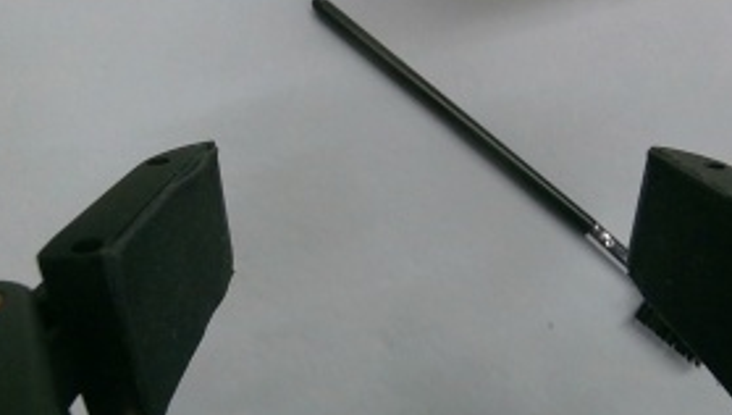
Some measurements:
point (x=494, y=235) depth (from camera) - 17.0 centimeters
point (x=397, y=172) depth (from camera) - 17.6 centimeters
the brush @ (x=460, y=122) depth (from camera) - 17.9 centimeters
point (x=234, y=198) depth (from camera) - 17.3 centimeters
point (x=476, y=387) depth (from camera) - 15.6 centimeters
